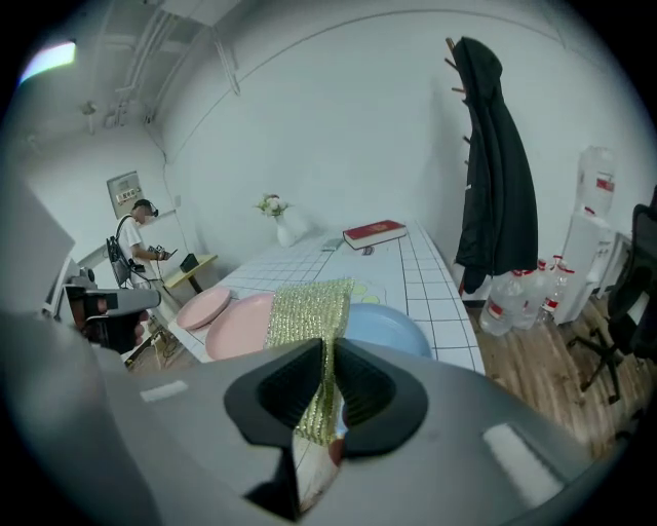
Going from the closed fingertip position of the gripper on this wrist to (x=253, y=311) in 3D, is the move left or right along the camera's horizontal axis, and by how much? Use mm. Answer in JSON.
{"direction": "left", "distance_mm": 227}

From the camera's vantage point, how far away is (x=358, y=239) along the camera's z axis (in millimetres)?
663

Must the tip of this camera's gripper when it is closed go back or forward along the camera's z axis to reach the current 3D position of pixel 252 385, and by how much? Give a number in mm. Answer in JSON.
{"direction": "back", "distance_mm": 58}

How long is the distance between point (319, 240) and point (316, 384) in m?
0.824

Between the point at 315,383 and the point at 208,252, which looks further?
the point at 208,252

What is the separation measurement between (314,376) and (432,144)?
42.54 inches

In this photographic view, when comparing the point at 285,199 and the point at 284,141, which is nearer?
the point at 284,141

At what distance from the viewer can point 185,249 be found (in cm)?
180.2

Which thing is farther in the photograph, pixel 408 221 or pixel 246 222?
pixel 246 222

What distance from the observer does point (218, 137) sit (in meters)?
0.982

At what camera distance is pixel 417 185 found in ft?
2.553

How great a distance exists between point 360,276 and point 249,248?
4.643 ft

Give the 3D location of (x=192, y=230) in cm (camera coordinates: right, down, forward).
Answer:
(-200.0, -48.5, 181.3)

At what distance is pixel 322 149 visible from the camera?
0.846 meters

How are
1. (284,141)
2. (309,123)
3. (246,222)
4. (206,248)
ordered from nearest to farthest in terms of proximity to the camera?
(309,123) < (284,141) < (246,222) < (206,248)

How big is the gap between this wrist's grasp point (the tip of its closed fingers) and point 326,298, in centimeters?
3.0

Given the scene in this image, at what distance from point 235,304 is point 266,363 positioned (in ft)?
1.568

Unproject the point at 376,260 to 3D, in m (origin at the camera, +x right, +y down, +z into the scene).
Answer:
(0.176, -0.012, 0.558)

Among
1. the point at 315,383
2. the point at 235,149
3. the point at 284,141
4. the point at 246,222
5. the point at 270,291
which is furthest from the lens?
the point at 246,222

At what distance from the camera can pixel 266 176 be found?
3.477 ft

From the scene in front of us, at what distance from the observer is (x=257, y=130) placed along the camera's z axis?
34.77 inches

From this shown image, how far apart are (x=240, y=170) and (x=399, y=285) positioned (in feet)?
4.754

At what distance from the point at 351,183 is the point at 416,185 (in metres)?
0.393

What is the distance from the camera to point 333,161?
869mm

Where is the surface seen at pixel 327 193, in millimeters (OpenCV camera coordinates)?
(-5, -473, 990)

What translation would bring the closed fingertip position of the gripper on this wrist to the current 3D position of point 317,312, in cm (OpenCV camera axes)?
(-0.2, -1.4, 1.2)

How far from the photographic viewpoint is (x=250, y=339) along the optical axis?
0.346 meters
